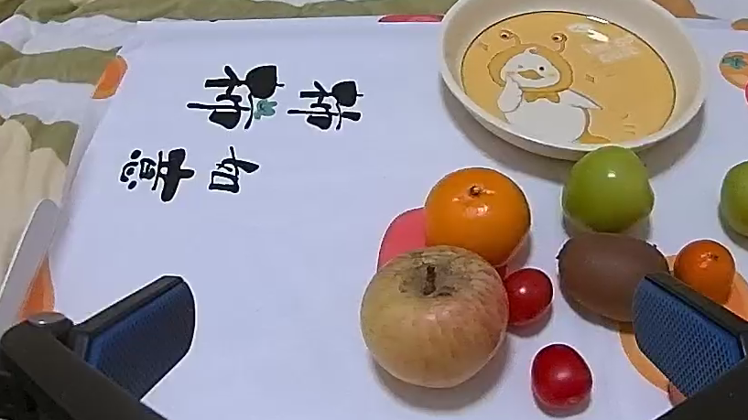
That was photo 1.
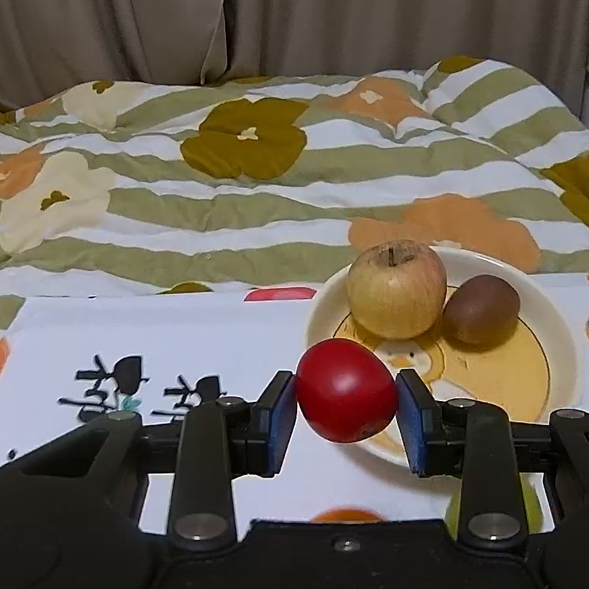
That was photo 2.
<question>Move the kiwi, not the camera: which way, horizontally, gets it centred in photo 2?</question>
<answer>Left.</answer>
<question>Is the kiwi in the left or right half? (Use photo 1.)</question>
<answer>Right.</answer>
